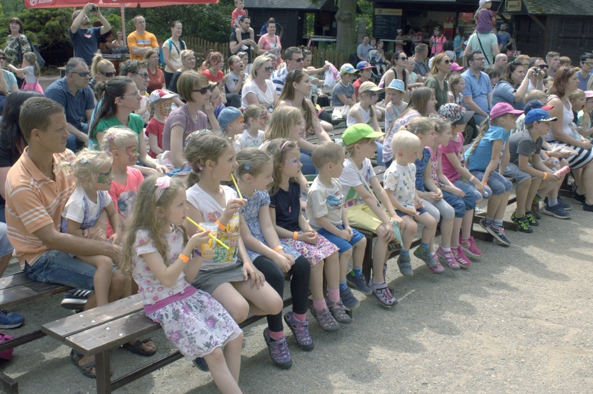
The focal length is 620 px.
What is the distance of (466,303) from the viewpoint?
5.08 m

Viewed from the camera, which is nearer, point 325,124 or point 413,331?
point 413,331

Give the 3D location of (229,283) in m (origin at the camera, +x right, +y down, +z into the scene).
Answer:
(-0.39, 0.51, 3.67)

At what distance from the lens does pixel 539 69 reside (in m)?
10.6

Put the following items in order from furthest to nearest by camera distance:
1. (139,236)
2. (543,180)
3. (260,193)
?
(543,180) → (260,193) → (139,236)

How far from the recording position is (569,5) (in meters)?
21.8

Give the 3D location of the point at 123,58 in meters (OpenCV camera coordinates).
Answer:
(-3.48, -2.79, 12.53)

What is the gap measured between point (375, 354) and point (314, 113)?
3224mm

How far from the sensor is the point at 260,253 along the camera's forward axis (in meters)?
4.04

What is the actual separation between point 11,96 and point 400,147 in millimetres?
2996

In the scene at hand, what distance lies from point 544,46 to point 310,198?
1977 cm

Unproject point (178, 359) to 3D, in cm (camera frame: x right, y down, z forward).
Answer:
(-73, 102, 388)

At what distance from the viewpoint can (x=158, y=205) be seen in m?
3.27

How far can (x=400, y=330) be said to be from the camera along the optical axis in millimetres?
4553

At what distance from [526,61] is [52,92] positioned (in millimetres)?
9431

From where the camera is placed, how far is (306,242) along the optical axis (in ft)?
14.2

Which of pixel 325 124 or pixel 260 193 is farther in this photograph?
pixel 325 124

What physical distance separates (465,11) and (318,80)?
53.5 ft

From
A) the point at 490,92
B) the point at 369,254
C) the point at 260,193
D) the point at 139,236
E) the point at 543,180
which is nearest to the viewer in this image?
the point at 139,236

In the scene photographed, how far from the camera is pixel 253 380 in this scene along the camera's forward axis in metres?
3.78

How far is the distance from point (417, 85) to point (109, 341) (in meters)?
7.51

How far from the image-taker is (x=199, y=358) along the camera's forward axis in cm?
373

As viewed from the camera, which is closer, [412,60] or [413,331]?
[413,331]
